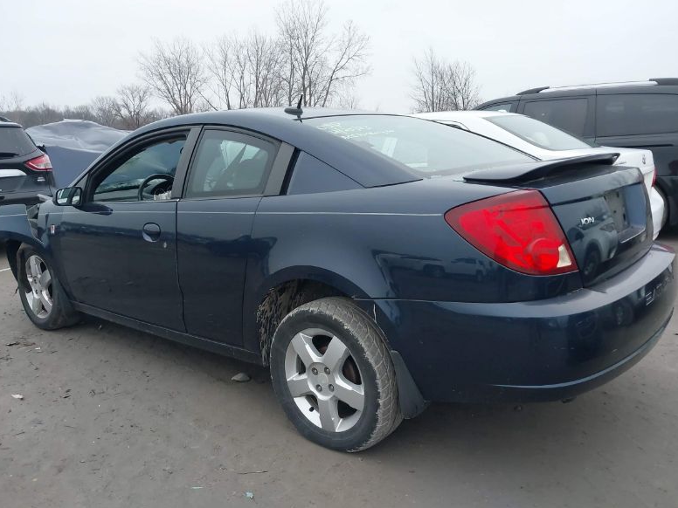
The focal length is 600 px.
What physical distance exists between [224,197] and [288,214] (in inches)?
19.7

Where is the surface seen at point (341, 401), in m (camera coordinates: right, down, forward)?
(0.01, 0.67, 2.72)

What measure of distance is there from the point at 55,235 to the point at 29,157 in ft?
13.8

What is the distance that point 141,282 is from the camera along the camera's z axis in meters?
3.48

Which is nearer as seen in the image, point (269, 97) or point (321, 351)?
point (321, 351)

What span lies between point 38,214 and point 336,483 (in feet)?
10.3

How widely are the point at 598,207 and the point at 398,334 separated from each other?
38.0 inches

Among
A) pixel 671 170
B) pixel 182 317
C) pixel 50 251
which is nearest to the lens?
pixel 182 317

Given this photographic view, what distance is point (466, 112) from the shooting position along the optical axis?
20.0ft

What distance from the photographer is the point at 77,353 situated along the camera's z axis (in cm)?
411

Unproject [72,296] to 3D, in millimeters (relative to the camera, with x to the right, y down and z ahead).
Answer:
(-1899, 301, 4208)

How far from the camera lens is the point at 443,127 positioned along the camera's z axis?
366 centimetres

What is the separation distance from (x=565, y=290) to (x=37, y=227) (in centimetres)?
373

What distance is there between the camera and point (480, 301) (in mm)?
2201

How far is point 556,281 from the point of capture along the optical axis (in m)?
2.20

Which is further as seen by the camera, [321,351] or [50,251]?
[50,251]

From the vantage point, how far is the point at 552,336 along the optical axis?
2137 millimetres

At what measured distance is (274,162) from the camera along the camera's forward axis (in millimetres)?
2915

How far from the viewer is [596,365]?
2.23m

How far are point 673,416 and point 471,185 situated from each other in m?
1.65

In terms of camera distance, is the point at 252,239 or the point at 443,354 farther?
the point at 252,239

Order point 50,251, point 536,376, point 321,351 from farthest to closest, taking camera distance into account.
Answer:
point 50,251 → point 321,351 → point 536,376

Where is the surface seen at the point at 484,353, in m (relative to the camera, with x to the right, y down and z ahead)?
(0.54, 0.37, 2.22)
